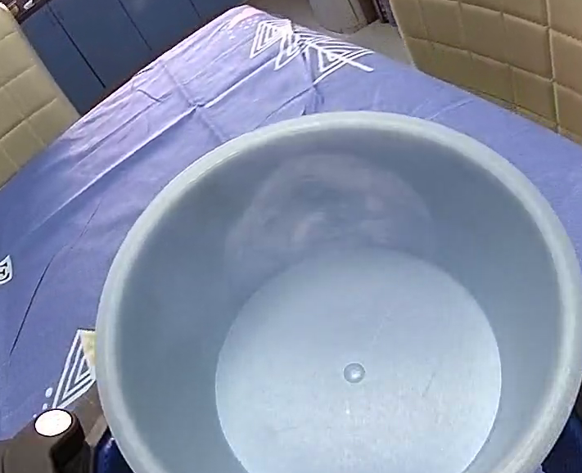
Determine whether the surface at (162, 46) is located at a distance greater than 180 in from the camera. No.
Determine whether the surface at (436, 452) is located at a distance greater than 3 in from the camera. Yes.
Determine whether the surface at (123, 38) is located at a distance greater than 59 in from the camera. Yes.
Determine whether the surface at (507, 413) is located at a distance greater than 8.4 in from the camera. No.
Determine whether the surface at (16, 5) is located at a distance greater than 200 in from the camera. No.
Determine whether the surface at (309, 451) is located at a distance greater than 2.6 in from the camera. Yes.
